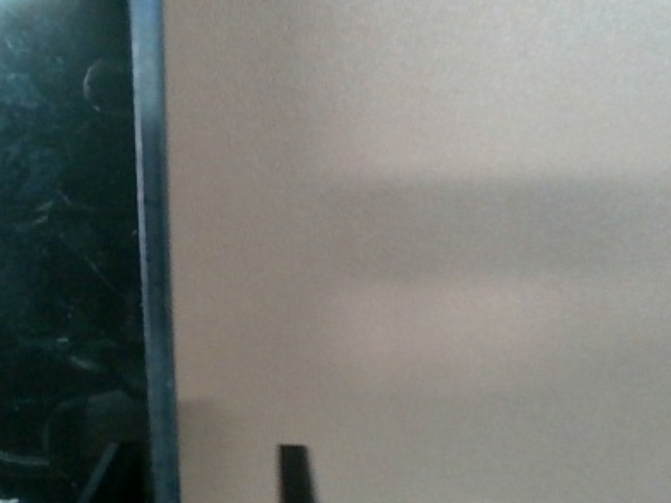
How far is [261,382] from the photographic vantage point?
7.90 inches

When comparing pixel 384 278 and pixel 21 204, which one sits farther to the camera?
pixel 384 278

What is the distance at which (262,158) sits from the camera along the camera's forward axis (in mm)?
186

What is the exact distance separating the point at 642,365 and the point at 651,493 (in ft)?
0.154

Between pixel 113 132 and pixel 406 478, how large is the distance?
14.0cm

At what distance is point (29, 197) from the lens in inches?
6.56

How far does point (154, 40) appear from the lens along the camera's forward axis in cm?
8.6

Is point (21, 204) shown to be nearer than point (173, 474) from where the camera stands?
No

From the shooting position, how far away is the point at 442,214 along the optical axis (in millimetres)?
198

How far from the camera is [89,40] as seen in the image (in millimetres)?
160

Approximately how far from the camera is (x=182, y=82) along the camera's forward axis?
6.97 inches

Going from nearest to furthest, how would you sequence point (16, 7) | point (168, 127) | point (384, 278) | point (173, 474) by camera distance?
point (173, 474), point (16, 7), point (168, 127), point (384, 278)

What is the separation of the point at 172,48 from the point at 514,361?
0.139m

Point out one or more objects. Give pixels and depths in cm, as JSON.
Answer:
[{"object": "thin wall", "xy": [149, 262], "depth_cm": 9.3}]

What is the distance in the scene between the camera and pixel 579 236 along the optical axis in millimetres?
208

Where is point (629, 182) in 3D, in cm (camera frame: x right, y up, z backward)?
(8.6, 2.1, -20.6)

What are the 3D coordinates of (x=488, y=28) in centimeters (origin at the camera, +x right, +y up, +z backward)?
(4.2, 6.2, -18.8)

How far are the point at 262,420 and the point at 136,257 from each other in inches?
2.59
